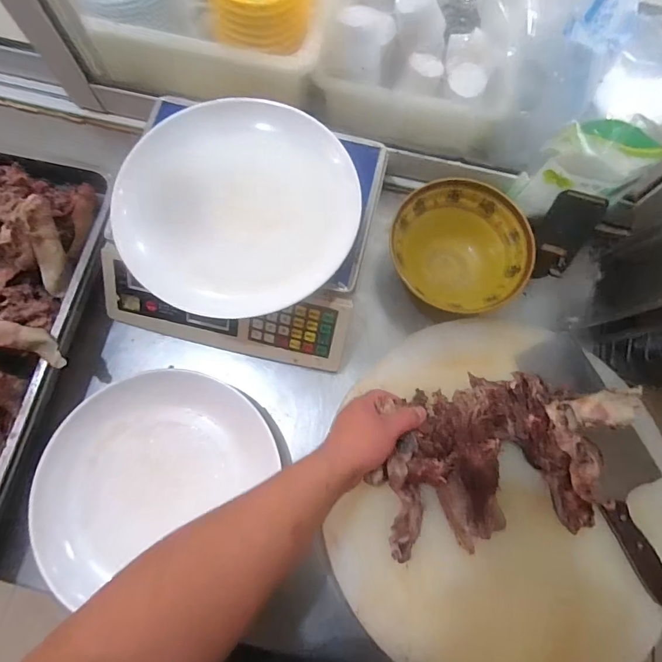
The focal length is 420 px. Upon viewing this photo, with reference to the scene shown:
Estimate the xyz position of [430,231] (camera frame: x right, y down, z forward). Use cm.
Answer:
(14.7, -14.8, 61.8)

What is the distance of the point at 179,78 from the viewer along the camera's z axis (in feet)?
2.23

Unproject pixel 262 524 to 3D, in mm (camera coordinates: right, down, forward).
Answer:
(-55, 157, 338)

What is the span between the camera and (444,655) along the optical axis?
48.2cm

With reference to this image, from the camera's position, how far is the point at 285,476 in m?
0.37

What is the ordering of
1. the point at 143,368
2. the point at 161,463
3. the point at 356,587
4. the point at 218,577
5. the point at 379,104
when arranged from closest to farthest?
the point at 218,577
the point at 356,587
the point at 161,463
the point at 143,368
the point at 379,104

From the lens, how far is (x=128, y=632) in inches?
10.42

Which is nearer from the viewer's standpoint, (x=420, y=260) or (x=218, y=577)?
(x=218, y=577)

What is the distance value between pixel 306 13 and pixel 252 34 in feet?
0.29

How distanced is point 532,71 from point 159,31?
1.868 feet

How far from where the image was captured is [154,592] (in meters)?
0.28

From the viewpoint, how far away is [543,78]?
63.4cm

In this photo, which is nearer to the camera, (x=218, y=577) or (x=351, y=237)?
(x=218, y=577)

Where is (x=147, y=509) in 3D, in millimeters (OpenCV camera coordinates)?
(-230, 222, 520)

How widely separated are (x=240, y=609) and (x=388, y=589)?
0.24 metres

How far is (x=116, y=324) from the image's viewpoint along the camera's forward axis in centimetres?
60.2

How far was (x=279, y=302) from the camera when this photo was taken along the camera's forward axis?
1.618 feet

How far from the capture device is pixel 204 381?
0.55m

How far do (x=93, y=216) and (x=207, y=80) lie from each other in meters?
0.32

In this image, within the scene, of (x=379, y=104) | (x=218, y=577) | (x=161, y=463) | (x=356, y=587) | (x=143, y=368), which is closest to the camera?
(x=218, y=577)

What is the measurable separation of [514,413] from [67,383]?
23.40 inches

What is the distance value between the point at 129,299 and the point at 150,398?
5.52 inches
